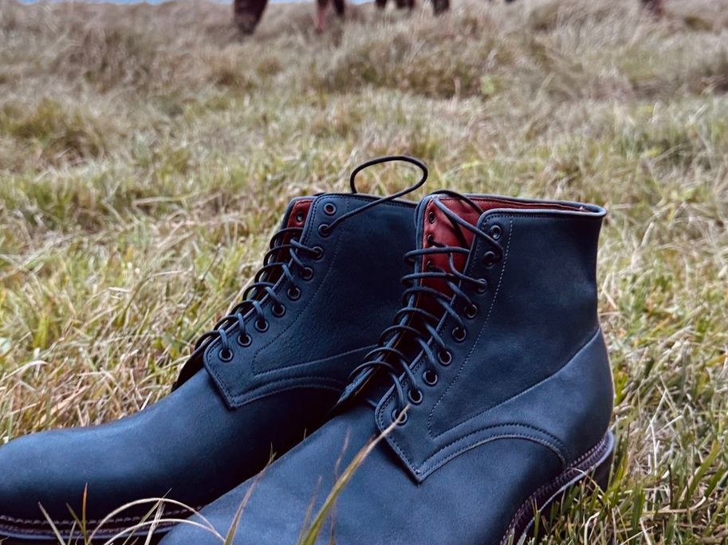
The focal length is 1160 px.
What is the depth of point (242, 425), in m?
0.549
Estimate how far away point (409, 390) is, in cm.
52.0
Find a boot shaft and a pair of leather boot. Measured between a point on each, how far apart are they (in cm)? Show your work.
Boot shaft: at (497, 331), depth ≈ 54.3 cm
Pair of leather boot: at (341, 430), depth ≈ 51.4 cm
Gap in the image plane ≈ 8.4 cm
Depth gap = 54.3 - 51.4 = 2.9 cm
Distance = √(gap in the image plane² + depth gap²) = √(8.4² + 2.9²) = 8.9 cm
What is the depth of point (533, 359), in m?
0.548
